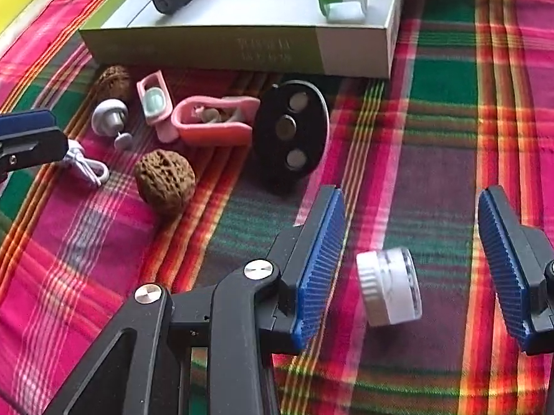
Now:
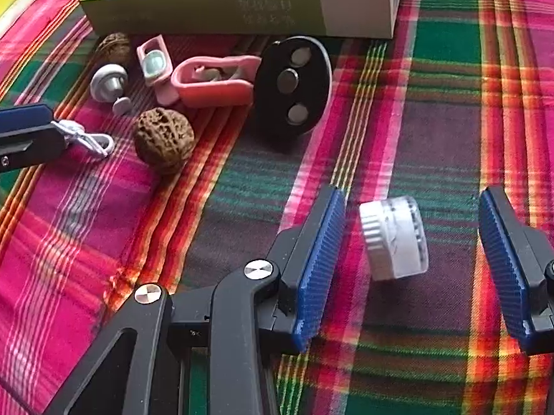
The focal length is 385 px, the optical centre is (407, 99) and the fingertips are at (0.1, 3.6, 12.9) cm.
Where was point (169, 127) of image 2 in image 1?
[170, 171]
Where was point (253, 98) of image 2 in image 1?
[252, 140]
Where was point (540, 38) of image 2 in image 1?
[537, 77]
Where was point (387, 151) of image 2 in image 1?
[384, 196]
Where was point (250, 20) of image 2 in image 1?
[248, 57]
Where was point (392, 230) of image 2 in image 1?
[387, 282]
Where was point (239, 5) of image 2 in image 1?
[237, 43]
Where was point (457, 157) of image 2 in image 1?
[453, 203]
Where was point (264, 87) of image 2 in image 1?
[263, 132]
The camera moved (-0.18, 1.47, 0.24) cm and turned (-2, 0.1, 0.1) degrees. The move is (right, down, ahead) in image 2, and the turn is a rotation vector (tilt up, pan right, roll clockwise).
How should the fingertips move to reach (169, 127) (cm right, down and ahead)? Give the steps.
In image 1: (170, 171)
Lens distortion: too large to triangulate
Estimated depth ≈ 14.3 cm
Right of the camera ≈ -10.3 cm
Down from the camera ≈ 1.2 cm
Offset = (right, down, depth) - fingertips = (-10.3, 1.2, 14.3) - (0.1, 3.6, 12.9) = (-10.4, -2.4, 1.4) cm
Between the fingers? no
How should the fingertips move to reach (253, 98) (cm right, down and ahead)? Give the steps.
In image 1: (252, 140)
Lens distortion: too large to triangulate
Estimated depth ≈ 17.1 cm
Right of the camera ≈ -7.2 cm
Down from the camera ≈ 0.0 cm
Offset = (right, down, depth) - fingertips = (-7.2, 0.0, 17.1) - (0.1, 3.6, 12.9) = (-7.3, -3.6, 4.2) cm
Between the fingers? no
